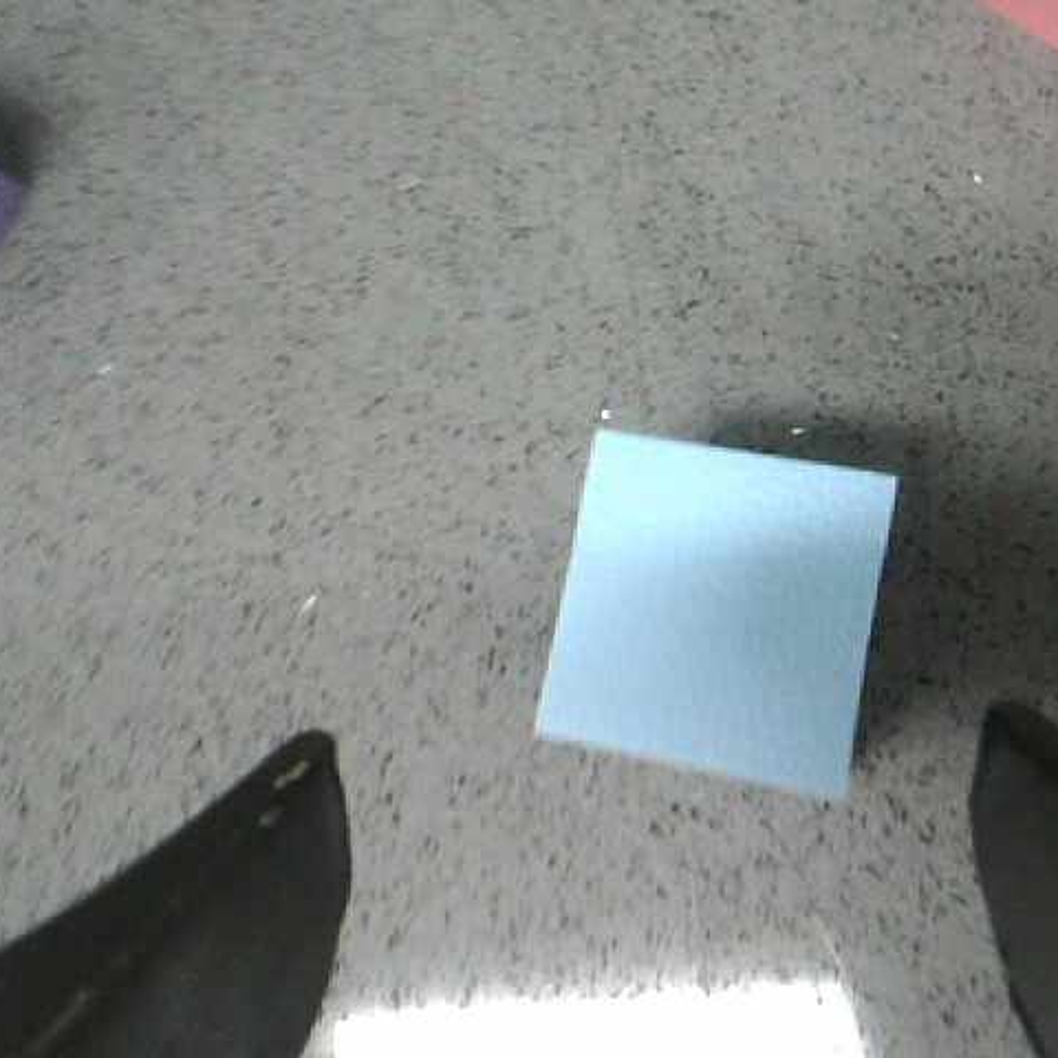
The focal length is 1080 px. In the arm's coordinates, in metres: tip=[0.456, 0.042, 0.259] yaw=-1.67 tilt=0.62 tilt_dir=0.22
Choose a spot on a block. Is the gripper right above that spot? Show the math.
Block: pixel (708, 651)
Spot straight below the gripper: (779, 782)
Offset right in the image: about -0.011 m
Offset up in the image: about 0.024 m
Image right, in the arm's axes = (cos(yaw), sin(yaw)) = (cos(-1.67), sin(-1.67)) = (-0.099, -0.995)
Image up, in the arm's axes = (-sin(yaw), cos(yaw)) = (0.995, -0.099)
Move = offset right * image right + offset up * image up = -0.011 * (-0.099, -0.995) + 0.024 * (0.995, -0.099) = (0.025, 0.009) m
Target = tip + move = (0.456, 0.042) + (0.025, 0.009) = (0.481, 0.051) m
Length of the move = sqrt(0.025^2 + 0.009^2) = 0.027 m
Lined up (within 0.02 m)? 0.027 >= 0.02, so no
